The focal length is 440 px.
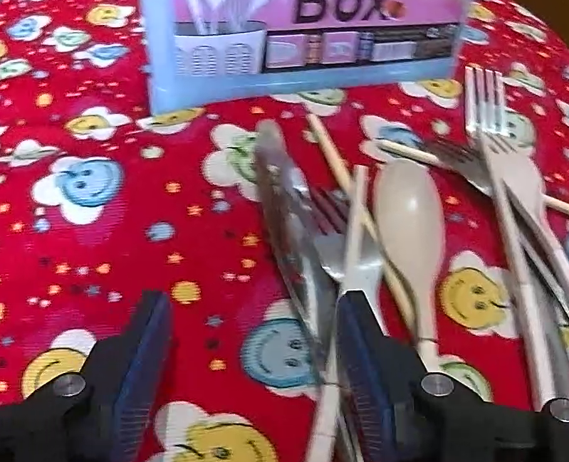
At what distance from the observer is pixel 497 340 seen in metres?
0.144

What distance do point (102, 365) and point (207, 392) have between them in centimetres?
5.1

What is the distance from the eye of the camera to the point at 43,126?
0.222 meters

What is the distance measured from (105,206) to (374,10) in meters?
0.158

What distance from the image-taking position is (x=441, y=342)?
0.469 ft

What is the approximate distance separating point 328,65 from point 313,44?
0.055 feet

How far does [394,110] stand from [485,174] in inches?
2.41

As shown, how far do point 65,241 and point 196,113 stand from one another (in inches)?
3.41

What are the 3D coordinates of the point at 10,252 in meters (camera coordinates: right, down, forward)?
(-0.108, 0.011, 0.151)

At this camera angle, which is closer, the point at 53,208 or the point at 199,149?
the point at 53,208

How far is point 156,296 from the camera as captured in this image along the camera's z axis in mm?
112

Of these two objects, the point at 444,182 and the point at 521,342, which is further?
the point at 444,182

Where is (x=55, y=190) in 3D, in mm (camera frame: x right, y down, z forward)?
(-95, -15, 165)

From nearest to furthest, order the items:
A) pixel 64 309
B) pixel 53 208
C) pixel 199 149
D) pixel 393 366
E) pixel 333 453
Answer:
pixel 393 366 → pixel 333 453 → pixel 64 309 → pixel 53 208 → pixel 199 149

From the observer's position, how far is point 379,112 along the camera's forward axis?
21.7 cm

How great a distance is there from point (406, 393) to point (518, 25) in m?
0.398

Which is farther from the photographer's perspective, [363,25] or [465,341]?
[363,25]

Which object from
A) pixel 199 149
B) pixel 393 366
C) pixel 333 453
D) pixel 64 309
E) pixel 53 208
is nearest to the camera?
pixel 393 366

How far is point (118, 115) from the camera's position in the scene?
228 millimetres

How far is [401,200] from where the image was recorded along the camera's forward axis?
169 mm

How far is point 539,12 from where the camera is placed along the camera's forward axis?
92.9 cm

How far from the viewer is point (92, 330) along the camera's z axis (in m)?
0.137

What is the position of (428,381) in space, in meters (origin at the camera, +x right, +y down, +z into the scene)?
(0.029, 0.031, 0.081)
